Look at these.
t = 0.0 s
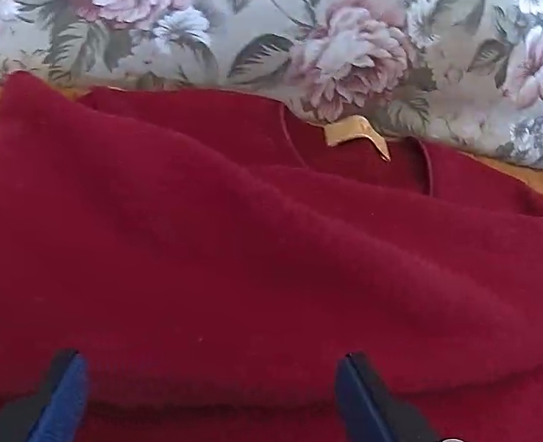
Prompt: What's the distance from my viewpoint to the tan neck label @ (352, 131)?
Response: ~27.5 cm.

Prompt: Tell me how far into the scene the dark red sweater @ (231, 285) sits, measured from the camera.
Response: ~16.2 cm.

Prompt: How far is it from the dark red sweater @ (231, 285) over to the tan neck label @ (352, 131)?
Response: ~15.2 cm.

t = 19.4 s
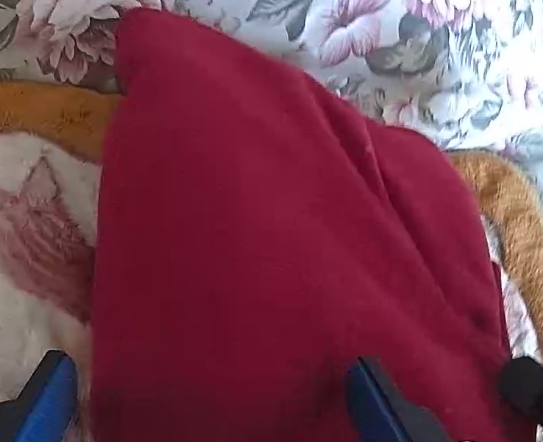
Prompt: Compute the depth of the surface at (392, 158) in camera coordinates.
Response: ~21.2 cm.

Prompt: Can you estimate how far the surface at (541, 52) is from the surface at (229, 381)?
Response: ~40.1 cm.

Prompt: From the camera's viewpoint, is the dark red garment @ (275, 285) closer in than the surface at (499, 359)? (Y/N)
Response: Y.

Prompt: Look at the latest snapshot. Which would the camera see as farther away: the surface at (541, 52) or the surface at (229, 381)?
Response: The surface at (541, 52).

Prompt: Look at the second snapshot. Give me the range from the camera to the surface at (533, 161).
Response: ~38.7 cm.

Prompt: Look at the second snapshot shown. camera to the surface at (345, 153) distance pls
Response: ~19.0 cm.

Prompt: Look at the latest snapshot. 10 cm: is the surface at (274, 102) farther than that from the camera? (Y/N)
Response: Y.

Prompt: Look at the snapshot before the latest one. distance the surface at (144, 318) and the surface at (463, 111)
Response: ~27.9 cm.

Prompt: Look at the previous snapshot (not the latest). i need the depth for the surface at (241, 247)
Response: ~16.9 cm.

